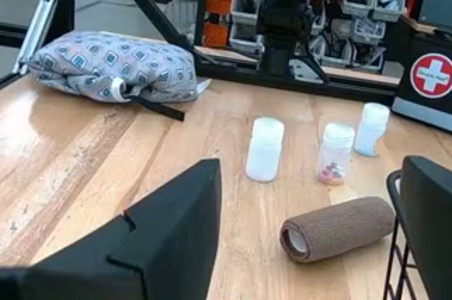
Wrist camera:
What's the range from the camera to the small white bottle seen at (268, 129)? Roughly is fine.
Approximately 462 mm.
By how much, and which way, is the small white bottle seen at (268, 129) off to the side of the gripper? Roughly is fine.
Left: 8 mm.
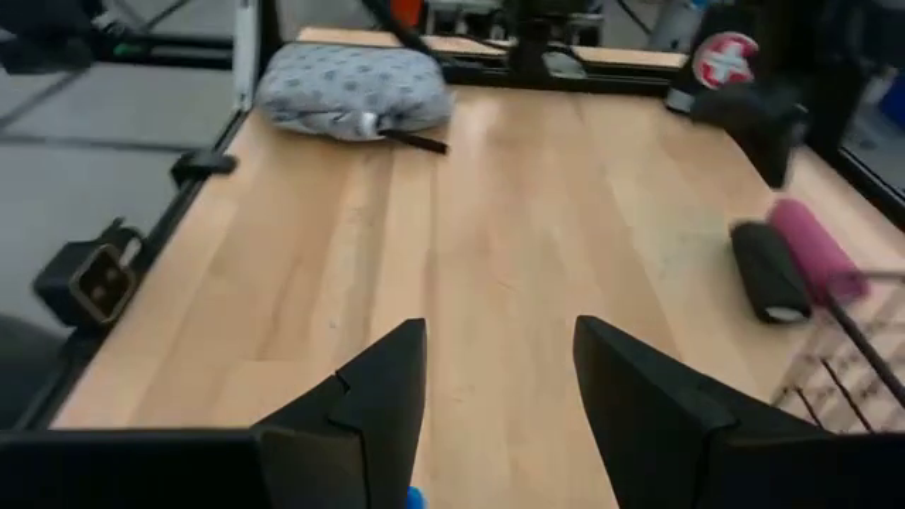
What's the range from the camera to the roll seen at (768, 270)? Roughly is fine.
Approximately 375 mm.
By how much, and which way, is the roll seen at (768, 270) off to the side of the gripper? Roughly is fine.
Right: 249 mm.
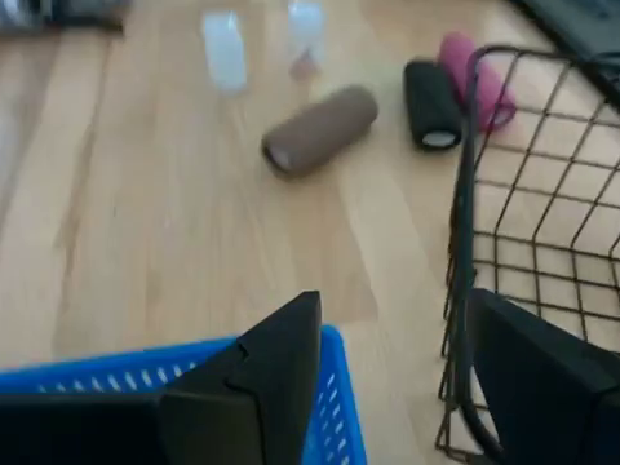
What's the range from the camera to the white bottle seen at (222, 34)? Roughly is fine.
Approximately 354 mm.
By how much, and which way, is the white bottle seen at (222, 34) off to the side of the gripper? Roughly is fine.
Left: 121 mm.
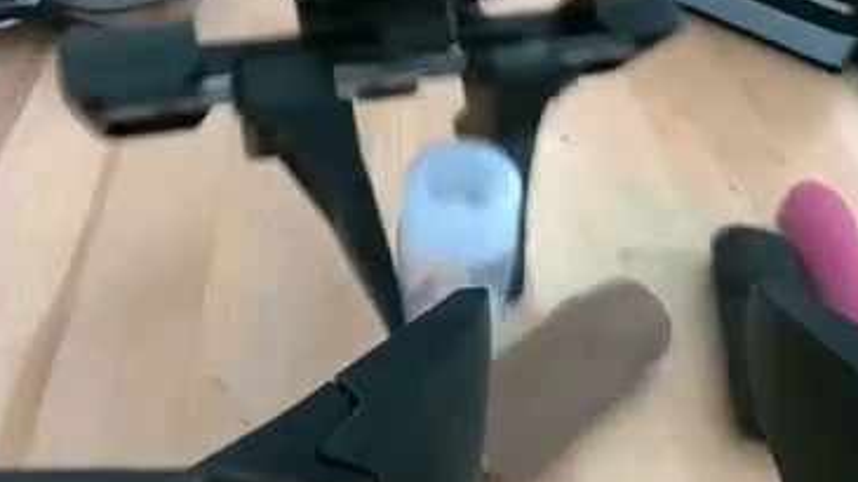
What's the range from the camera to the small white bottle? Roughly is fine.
Approximately 171 mm.
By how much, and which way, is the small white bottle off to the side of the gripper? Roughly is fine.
Left: 30 mm.
